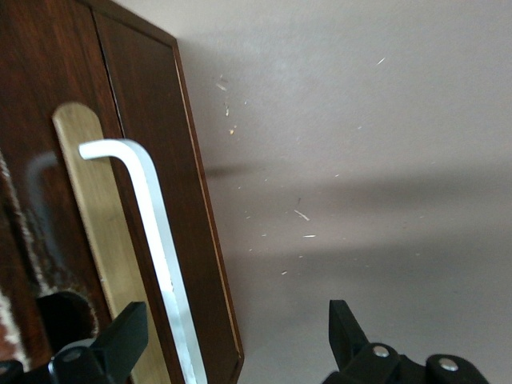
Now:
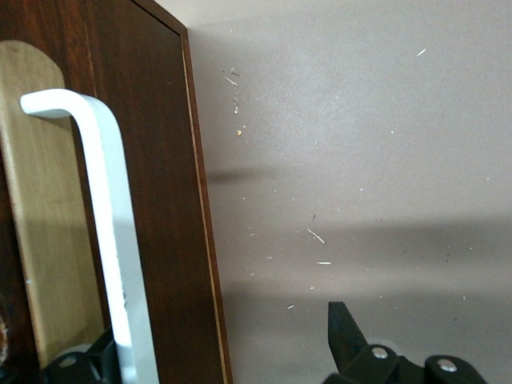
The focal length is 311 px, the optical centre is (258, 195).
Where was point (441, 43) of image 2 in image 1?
[396, 53]
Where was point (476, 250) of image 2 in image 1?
[425, 217]
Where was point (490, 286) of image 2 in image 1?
[436, 244]
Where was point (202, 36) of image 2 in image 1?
[191, 46]
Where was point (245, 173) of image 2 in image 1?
[238, 166]
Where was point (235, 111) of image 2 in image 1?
[226, 113]
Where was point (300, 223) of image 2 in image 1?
[288, 205]
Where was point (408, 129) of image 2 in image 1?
[372, 125]
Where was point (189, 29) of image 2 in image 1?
[178, 39]
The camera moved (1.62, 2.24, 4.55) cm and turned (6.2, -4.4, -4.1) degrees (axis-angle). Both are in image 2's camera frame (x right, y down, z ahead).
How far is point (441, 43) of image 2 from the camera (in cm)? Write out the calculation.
Match in image 1: (396, 53)
Lens distortion: small
Corrected for the turn = (396, 53) rotated by (-6.2, 4.4, 4.1) degrees = (428, 98)
Disparity in y = 98 - 43 = 55 px
Pixels from centre = 98 - 195 = -97 px
Depth = (focal length * move down - pixels from centre * move ahead) / disparity = (311 * 2.24 - (-97) * 4.55) / 55 = (696.64 - (-441.35)) / 55 = 1137.99 / 55 = 20.7 cm
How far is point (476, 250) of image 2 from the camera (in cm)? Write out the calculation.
Match in image 1: (425, 217)
Lens distortion: small
Corrected for the turn = (425, 217) rotated by (-6.2, 4.4, 4.1) degrees = (457, 267)
Disparity in x = 457 - 476 = -19 px
Pixels from centre = 457 - 258 = 199 px
Depth = (focal length * move right - pixels from centre * move ahead) / disparity = (311 * 1.62 - 199 * 4.55) / (-19) = (503.82 - 905.45) / (-19) = -401.63 / (-19) = 21.1 cm
